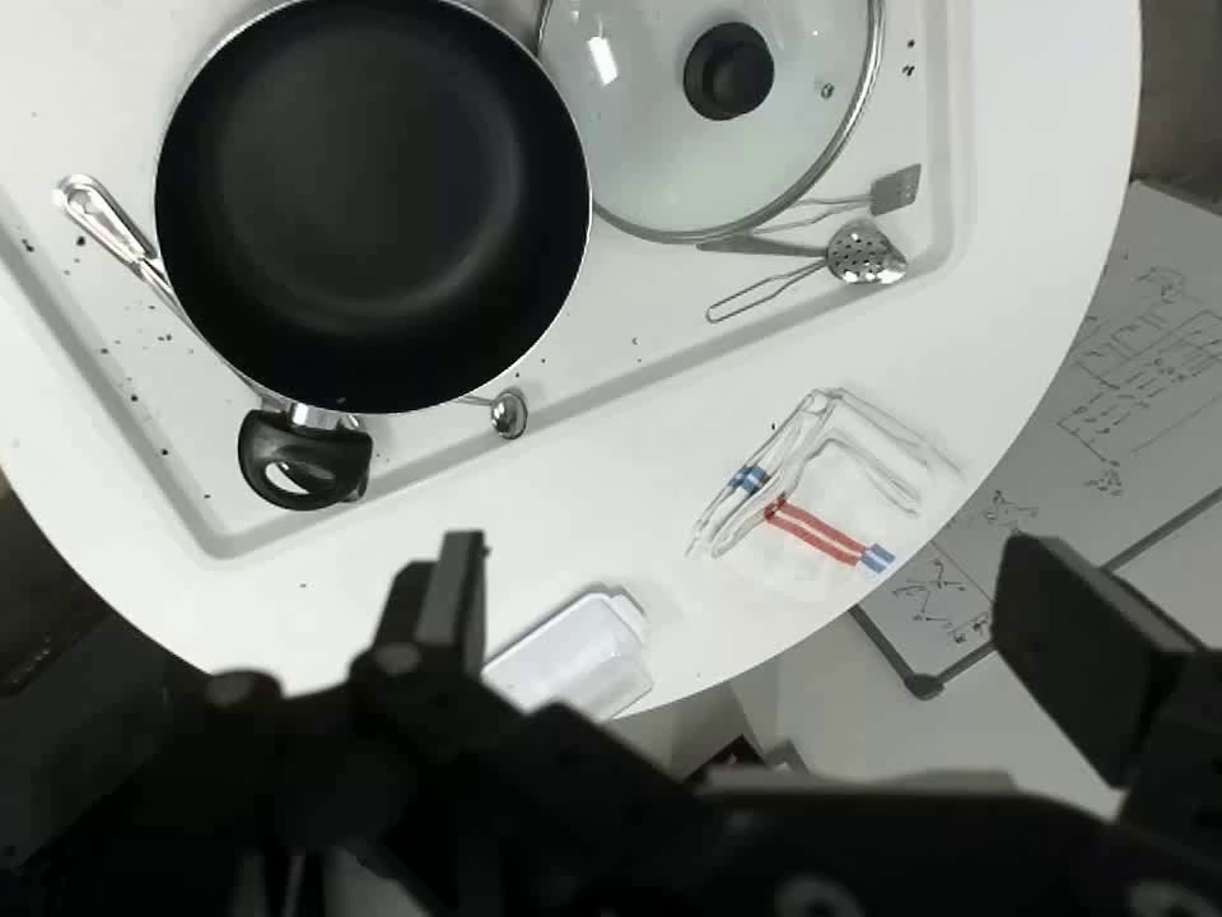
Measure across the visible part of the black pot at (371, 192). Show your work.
Actual span ≈ 25.1 cm
Opposite edges: (205, 339), (535, 61)
Span in the image = √((535 - 205)² + (339 - 61)²) = 431 px
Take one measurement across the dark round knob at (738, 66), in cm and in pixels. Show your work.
Actual span ≈ 5.6 cm
Opposite edges: (685, 86), (770, 55)
Span in the image = √((770 - 685)² + (86 - 55)²) = 90 px
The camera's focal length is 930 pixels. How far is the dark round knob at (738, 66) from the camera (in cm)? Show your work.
Distance = focal length · actual span / span in the image = 930 · 5.6 / 90 = 57.9 cm
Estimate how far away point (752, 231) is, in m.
0.706
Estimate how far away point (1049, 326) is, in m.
0.841
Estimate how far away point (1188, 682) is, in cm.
11.4
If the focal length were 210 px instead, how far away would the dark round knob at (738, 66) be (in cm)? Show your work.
Distance = focal length · actual span / span in the image = 210 · 5.6 / 90 = 13.1 cm
